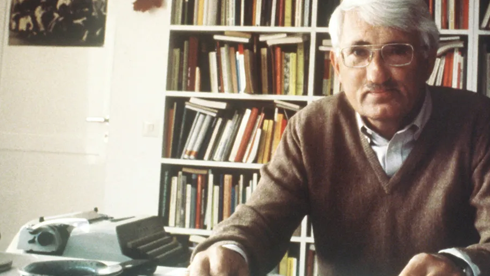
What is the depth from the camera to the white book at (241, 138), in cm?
288.3
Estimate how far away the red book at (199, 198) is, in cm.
289.8
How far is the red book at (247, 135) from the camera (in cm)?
287.9
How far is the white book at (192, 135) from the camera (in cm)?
292.0
